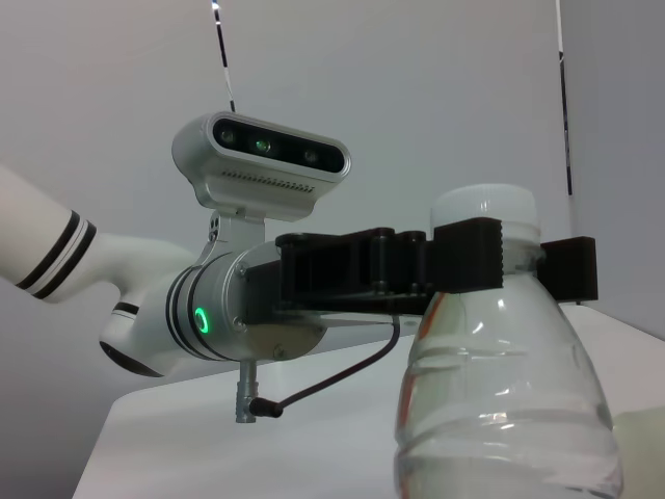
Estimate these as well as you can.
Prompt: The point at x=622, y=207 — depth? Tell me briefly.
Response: The camera is separated from the point at x=622, y=207 by 27.7 inches.

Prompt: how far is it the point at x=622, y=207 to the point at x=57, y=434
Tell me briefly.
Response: The point at x=622, y=207 and the point at x=57, y=434 are 27.9 inches apart.

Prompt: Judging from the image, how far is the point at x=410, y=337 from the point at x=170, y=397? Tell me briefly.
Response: The distance from the point at x=410, y=337 to the point at x=170, y=397 is 11.6 inches.

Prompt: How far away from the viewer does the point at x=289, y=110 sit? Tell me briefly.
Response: The distance between the lens and the point at x=289, y=110 is 29.2 inches.

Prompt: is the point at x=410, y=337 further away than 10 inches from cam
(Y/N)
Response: Y

